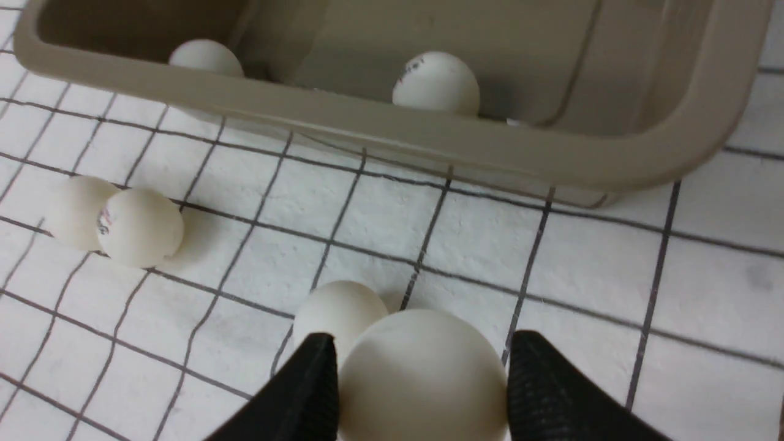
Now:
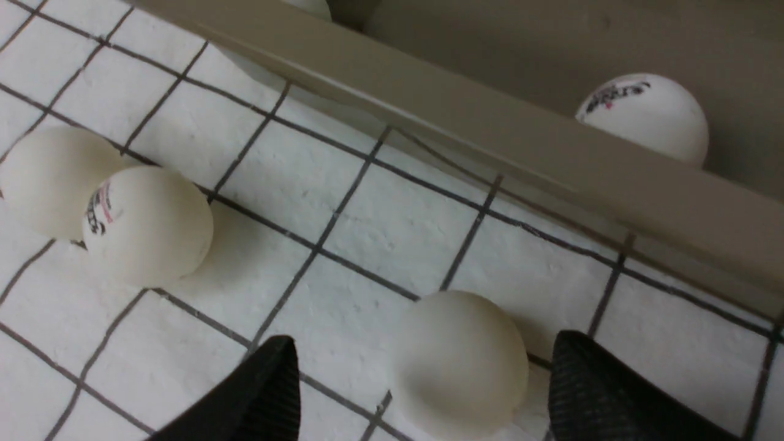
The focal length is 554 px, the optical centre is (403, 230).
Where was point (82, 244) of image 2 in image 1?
[104, 253]
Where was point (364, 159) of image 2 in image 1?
[279, 157]
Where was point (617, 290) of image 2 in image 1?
[445, 203]
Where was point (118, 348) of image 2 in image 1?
[135, 313]
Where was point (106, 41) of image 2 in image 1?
[103, 118]
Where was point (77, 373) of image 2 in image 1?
[111, 334]
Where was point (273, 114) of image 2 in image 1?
[217, 141]
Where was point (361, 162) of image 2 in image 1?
[277, 159]
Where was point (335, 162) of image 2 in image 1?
[261, 163]
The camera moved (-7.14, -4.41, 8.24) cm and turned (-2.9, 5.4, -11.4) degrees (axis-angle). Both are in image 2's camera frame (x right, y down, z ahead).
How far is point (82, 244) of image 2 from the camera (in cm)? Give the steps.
In image 1: (104, 253)
Lens distortion: small
Corrected for the turn = (104, 253) rotated by (2.9, -5.4, 11.4) degrees = (37, 157)
Parallax in y = 157 - 244 = -87 px
Pixels from centre = 157 - 230 = -73 px
Depth = (focal length * move down - pixels from centre * move ahead) / parallax = (554 * (-4.41) - (-73) * 8.24) / (-87) = (-2443.14 - (-601.52)) / (-87) = -1841.62 / (-87) = 21.2 cm
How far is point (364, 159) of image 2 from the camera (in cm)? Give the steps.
In image 1: (279, 157)
Lens distortion: small
Corrected for the turn = (279, 157) rotated by (2.9, -5.4, 11.4) degrees = (242, 97)
Parallax in x = 242 - 364 = -122 px
Pixels from centre = 242 - 403 = -161 px
Depth = (focal length * move right - pixels from centre * move ahead) / parallax = (554 * (-7.14) - (-161) * 8.24) / (-122) = (-3955.56 - (-1326.64)) / (-122) = -2628.92 / (-122) = 21.5 cm
